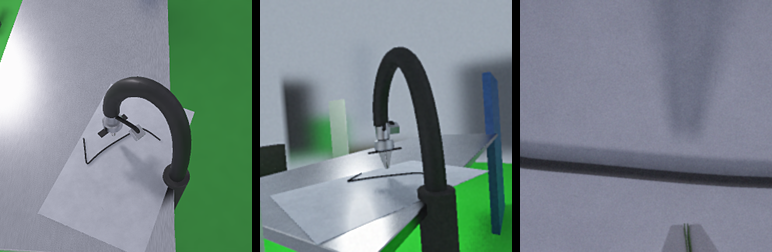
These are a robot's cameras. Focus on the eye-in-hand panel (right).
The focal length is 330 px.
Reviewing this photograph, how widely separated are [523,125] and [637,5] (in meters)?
0.082

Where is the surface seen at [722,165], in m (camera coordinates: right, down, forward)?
(0.040, 0.021, 0.167)

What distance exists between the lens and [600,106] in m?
0.161

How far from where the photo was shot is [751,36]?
144mm

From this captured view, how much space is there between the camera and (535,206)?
0.607ft

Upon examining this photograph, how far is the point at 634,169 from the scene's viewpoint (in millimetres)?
168

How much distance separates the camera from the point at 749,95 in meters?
0.153

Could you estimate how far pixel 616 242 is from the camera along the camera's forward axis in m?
0.189

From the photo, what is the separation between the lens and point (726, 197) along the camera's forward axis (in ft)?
0.568

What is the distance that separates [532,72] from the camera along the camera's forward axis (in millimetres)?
158

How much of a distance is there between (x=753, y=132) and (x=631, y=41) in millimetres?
74

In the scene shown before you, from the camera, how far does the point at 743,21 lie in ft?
0.466

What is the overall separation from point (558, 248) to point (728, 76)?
138 mm

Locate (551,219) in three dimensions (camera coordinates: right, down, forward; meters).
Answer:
(-0.053, 0.053, 0.187)

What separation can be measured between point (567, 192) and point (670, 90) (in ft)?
0.262

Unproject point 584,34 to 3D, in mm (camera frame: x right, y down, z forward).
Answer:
(-28, -42, 150)
